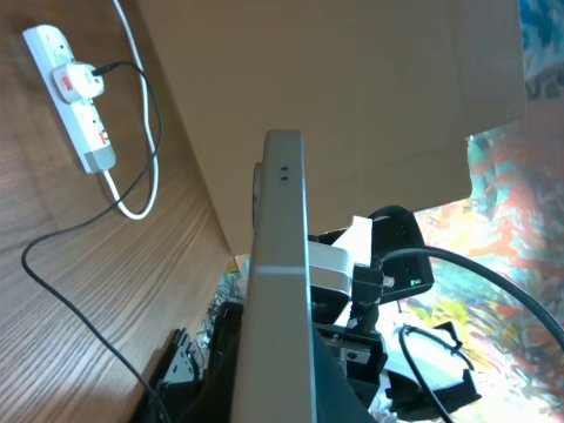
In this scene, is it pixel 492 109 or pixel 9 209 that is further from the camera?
pixel 492 109

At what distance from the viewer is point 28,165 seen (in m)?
0.457

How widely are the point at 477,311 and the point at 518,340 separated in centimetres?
39.6

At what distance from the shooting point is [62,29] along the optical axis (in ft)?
1.886

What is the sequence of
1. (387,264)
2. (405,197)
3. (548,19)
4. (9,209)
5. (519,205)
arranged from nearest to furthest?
(387,264)
(9,209)
(405,197)
(548,19)
(519,205)

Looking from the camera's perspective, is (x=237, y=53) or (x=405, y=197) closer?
(x=237, y=53)

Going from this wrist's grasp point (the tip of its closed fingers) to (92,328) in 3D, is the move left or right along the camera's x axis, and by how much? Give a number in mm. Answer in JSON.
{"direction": "left", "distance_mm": 242}

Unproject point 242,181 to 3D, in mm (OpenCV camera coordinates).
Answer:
(-104, -79, 1003)

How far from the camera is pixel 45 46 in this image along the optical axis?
497 mm

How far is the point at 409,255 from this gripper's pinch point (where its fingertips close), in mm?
193

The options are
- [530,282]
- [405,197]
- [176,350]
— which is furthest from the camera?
[530,282]

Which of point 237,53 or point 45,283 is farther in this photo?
point 237,53

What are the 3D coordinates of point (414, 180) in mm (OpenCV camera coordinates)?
(335, -79, 965)

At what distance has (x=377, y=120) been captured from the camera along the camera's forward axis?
914 millimetres

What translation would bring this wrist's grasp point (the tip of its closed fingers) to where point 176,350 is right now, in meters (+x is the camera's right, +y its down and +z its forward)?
(-0.180, 0.206, 0.559)

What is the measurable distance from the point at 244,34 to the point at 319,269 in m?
0.818

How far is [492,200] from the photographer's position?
2477 millimetres

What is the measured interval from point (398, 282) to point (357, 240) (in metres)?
0.096

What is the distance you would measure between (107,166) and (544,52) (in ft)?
8.418

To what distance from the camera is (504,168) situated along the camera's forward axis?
2.403 metres

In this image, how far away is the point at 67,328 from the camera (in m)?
0.459

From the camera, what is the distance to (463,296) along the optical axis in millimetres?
2796

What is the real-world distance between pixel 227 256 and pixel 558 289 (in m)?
2.642

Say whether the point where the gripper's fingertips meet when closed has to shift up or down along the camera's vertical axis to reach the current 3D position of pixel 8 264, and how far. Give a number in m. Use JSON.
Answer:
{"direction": "down", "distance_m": 0.023}

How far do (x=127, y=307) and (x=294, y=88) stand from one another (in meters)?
0.602

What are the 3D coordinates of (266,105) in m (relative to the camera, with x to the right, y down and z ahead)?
(-0.039, -0.257, 0.920)

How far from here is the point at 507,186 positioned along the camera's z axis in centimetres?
243.7
